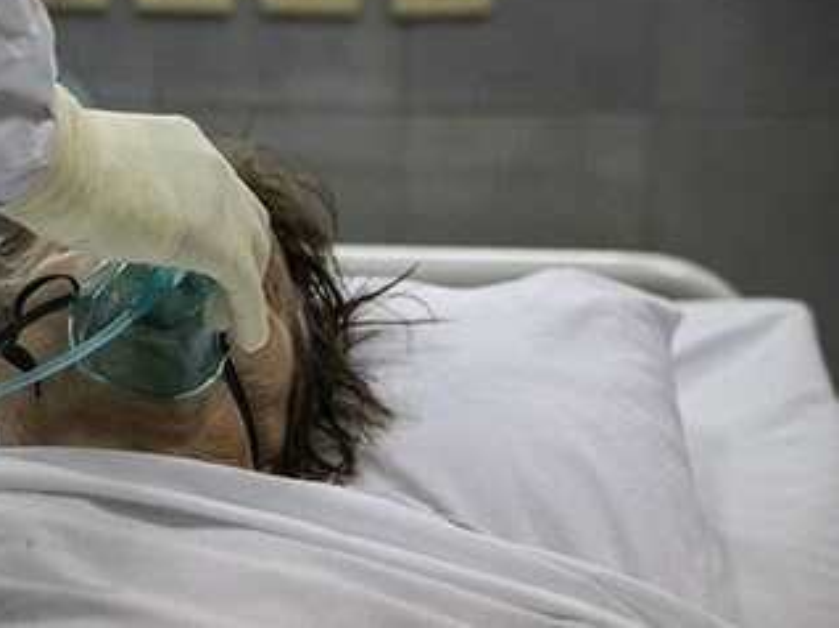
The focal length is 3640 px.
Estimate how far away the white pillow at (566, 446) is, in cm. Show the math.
Endpoints: (353, 479), (737, 614)
Real size ≈ 27.5 cm
Apparent size = √((737 - 353)² + (614 - 479)²) = 407 px
Depth = focal length × real size / apparent size = 3640 × 27.5 / 407 = 245.9 cm
